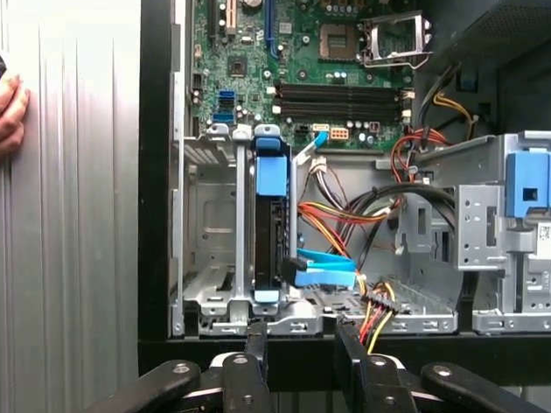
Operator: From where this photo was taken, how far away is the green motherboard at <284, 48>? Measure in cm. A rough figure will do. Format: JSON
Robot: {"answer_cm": 38}
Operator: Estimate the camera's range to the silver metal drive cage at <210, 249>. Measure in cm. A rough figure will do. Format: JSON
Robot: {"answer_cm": 39}
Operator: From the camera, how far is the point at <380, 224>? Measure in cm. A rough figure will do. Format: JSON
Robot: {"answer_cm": 40}
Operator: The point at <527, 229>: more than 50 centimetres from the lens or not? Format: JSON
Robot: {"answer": false}
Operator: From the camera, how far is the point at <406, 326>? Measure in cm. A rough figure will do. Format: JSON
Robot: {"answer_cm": 23}
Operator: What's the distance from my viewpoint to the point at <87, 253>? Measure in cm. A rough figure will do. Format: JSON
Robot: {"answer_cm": 39}
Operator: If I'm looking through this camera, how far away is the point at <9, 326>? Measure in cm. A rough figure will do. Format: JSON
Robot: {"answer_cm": 38}
